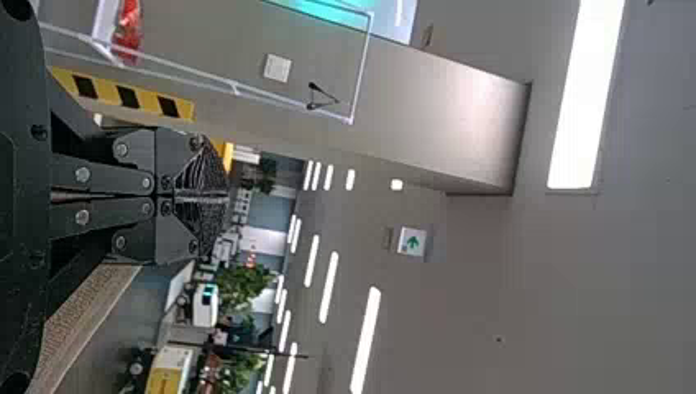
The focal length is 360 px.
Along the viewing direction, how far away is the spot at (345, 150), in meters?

1.95 metres

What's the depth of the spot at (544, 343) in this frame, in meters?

1.74 metres

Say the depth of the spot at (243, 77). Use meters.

1.84 metres

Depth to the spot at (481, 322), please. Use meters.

2.23 metres

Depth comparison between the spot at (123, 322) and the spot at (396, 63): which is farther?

the spot at (123, 322)

